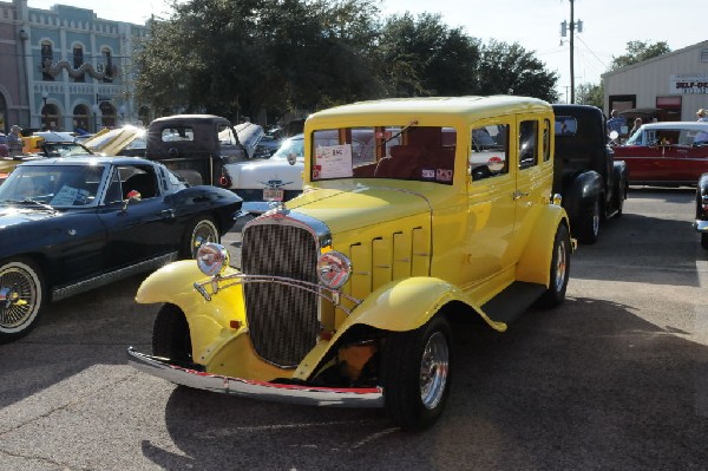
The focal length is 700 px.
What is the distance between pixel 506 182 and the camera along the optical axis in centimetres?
546

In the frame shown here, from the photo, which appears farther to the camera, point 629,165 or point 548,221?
point 629,165

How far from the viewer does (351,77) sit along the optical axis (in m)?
29.0

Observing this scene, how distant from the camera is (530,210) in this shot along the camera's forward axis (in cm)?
604

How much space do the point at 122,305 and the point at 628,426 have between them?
189 inches

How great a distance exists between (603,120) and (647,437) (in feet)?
25.6

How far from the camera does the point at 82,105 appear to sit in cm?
4544

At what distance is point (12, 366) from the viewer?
5.10 metres

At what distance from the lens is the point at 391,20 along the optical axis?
160ft

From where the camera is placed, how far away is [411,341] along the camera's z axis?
369 cm

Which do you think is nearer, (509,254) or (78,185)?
(509,254)

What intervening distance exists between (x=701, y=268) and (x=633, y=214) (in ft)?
15.9

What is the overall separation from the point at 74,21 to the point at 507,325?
1779 inches

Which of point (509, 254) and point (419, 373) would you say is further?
point (509, 254)

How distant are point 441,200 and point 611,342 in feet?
6.19

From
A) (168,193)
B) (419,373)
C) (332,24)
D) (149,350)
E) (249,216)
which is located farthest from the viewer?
(332,24)

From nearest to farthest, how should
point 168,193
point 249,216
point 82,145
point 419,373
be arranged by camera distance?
point 419,373 < point 168,193 < point 249,216 < point 82,145

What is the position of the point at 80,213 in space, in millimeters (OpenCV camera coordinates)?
(-2530, -208, 6457)

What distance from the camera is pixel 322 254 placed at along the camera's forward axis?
3826 mm

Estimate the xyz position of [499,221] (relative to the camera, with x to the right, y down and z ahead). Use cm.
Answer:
(113, -11, 539)

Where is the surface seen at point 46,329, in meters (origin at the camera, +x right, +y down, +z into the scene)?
(-2.66, 0.82, 6.04)

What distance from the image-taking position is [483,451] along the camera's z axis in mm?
3627

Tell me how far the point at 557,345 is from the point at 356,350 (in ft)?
6.86
